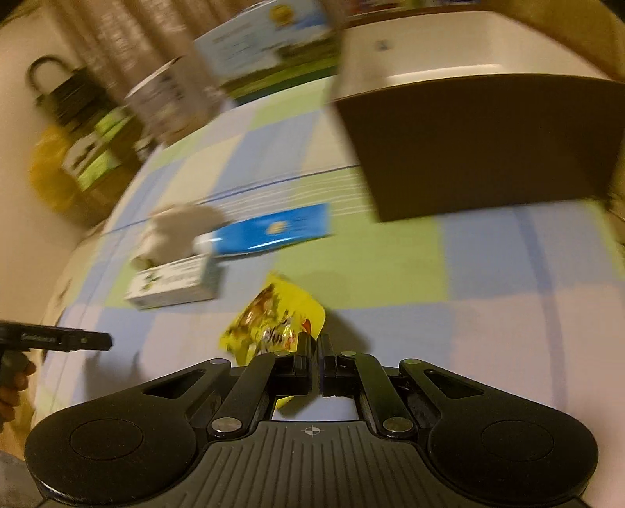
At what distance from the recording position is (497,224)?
19.9 centimetres

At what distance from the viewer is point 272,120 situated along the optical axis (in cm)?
46.2

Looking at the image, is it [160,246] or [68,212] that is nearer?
[160,246]

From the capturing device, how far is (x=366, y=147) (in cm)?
18.3

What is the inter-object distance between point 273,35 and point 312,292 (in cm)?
52.2

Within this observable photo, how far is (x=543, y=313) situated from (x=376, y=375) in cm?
15.1

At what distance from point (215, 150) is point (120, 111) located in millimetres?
1255

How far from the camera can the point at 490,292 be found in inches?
6.86

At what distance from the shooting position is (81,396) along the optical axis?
271 mm

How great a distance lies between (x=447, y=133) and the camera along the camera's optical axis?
6.35 inches

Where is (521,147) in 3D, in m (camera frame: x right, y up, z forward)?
(0.147, 0.087, 0.153)

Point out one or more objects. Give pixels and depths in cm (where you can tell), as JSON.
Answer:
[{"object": "yellow bag", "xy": [51, 176]}, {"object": "yellow snack packet", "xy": [273, 321]}, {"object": "box", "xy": [481, 144], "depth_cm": 16.2}]

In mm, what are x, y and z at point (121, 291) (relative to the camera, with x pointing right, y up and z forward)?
(-274, -29, 357)

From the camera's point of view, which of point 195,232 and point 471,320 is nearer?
point 471,320

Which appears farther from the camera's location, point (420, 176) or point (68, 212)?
point (68, 212)

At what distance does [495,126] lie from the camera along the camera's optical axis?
0.147m

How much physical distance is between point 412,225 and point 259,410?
0.205 m

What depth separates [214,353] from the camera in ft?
0.773
